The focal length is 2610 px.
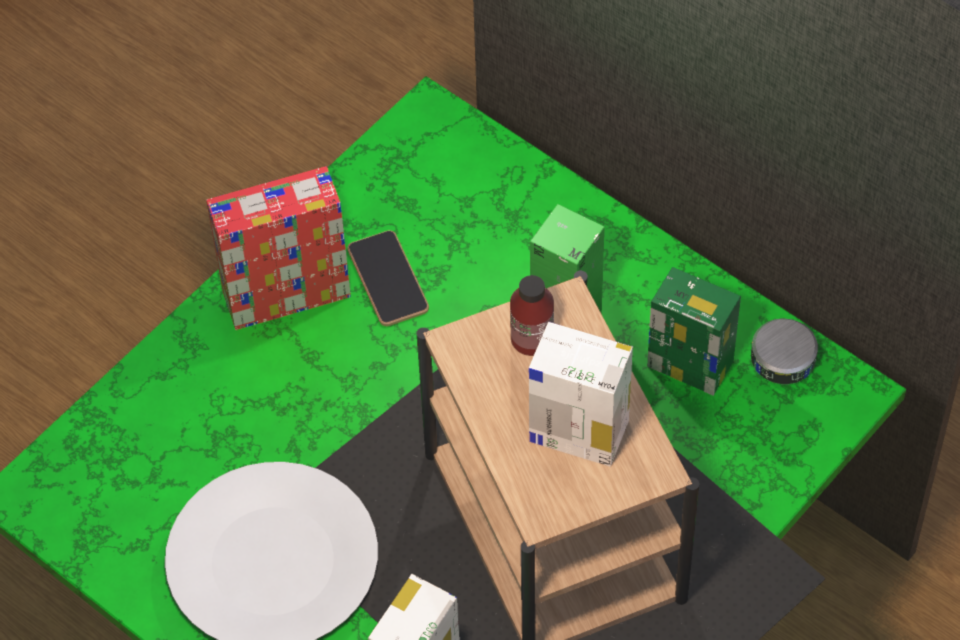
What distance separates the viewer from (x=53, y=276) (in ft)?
14.07

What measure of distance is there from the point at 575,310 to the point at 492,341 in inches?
4.26

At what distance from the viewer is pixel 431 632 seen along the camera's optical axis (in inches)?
119.15

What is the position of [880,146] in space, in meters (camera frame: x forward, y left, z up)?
(3.279, -0.502, 0.218)

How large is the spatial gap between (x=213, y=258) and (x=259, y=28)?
19.35 inches

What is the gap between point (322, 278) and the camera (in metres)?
3.43

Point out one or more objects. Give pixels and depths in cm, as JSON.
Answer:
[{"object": "box", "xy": [280, 247], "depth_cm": 334.7}, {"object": "bottle", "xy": [530, 314], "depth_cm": 302.5}]

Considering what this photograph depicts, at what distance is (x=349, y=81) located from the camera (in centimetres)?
450.0

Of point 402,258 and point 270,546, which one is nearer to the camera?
point 270,546

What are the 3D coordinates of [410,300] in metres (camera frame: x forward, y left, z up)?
(3.476, 0.092, 0.026)

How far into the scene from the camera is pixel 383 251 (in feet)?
11.55

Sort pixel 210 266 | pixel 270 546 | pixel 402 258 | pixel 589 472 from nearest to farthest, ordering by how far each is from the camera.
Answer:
pixel 589 472
pixel 270 546
pixel 402 258
pixel 210 266

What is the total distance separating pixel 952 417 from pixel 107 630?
1.35 meters

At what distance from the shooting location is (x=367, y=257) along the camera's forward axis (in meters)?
3.52

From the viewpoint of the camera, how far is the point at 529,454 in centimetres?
301.8

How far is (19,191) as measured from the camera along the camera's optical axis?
4.38m

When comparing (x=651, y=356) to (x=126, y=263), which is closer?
(x=651, y=356)

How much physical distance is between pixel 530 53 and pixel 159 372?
28.26 inches
